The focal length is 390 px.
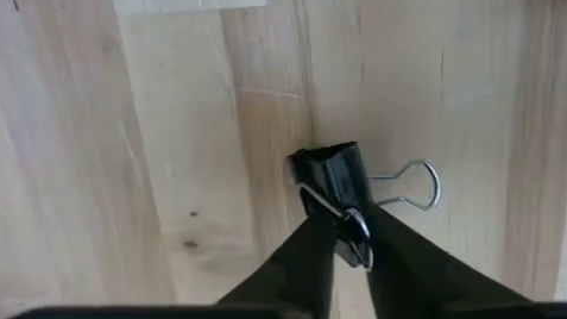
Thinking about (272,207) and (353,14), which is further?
(272,207)

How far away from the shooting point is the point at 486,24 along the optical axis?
9.9 centimetres

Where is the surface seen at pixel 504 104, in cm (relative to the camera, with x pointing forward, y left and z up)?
(10.5, -6.3, 1.6)

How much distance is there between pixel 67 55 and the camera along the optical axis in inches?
4.73

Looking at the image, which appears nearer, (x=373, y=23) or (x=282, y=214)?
(x=373, y=23)

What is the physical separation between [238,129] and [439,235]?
72mm

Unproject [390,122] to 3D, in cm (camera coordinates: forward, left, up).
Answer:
(11.1, -3.1, 1.1)

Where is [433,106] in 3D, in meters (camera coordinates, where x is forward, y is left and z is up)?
(0.108, -0.043, 0.015)

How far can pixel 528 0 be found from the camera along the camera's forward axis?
96mm

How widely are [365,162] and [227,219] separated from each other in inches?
1.93

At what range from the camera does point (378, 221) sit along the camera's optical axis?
92 mm

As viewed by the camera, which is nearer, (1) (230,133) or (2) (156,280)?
(1) (230,133)

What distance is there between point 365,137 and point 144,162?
0.070 m

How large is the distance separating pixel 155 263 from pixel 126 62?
6.8 cm

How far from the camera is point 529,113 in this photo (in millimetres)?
104

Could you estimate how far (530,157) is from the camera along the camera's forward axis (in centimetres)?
10.8

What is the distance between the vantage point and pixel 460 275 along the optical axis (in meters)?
0.064

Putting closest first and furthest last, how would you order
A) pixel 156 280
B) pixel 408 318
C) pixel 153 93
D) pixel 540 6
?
pixel 408 318 → pixel 540 6 → pixel 153 93 → pixel 156 280

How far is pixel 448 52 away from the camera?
0.103 metres

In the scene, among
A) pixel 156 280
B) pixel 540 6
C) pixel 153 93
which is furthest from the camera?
pixel 156 280

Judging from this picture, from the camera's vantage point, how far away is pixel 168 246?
136mm

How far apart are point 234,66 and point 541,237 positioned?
0.357 ft
